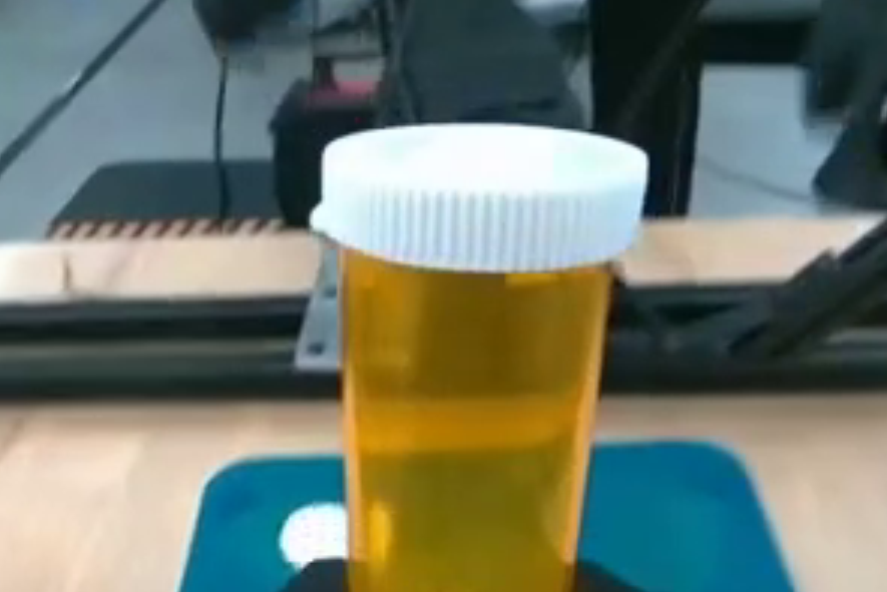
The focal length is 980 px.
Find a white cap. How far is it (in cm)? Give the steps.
Location: (458, 199)
Endpoints: (323, 198), (641, 198)
Apparent size = 641 - 323 = 318 px
True size ~ 2.6 cm
Distance from the camera = focal length * true size / apparent size = 980 * 2.6 / 318 = 8.0 cm
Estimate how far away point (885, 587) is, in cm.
36.2
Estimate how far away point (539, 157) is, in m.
0.082
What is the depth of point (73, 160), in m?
2.992
